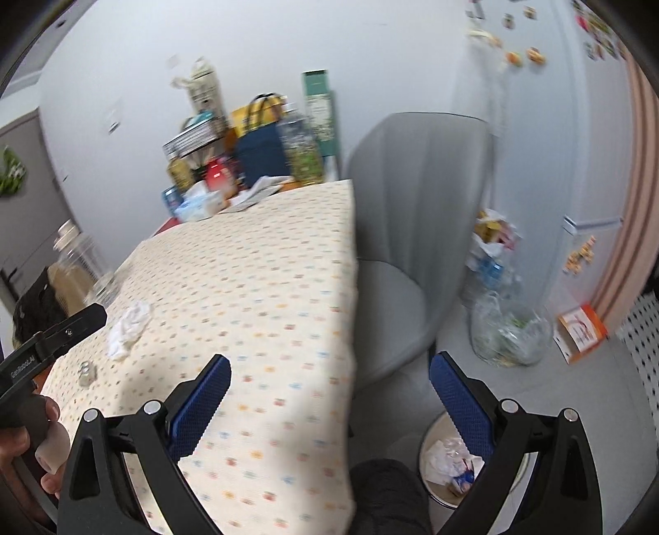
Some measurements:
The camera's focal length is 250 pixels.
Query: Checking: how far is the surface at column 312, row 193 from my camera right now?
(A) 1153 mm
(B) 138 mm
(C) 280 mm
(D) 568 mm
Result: D
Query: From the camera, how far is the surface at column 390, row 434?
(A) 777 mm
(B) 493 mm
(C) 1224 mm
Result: A
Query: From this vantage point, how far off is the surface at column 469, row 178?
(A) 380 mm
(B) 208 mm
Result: A
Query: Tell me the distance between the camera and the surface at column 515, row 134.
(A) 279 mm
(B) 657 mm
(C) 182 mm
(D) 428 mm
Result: B
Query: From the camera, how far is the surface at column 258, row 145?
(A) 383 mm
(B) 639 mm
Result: B
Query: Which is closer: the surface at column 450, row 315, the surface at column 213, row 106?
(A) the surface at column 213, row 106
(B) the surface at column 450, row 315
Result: A
